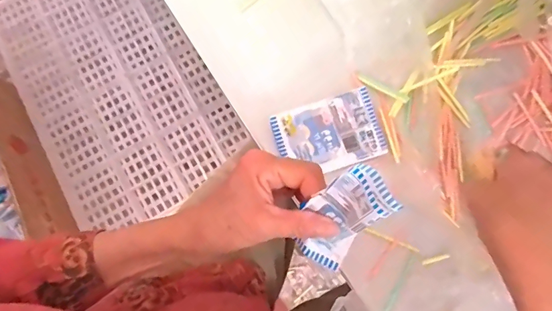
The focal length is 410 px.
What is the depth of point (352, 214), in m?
0.287
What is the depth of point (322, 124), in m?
0.409
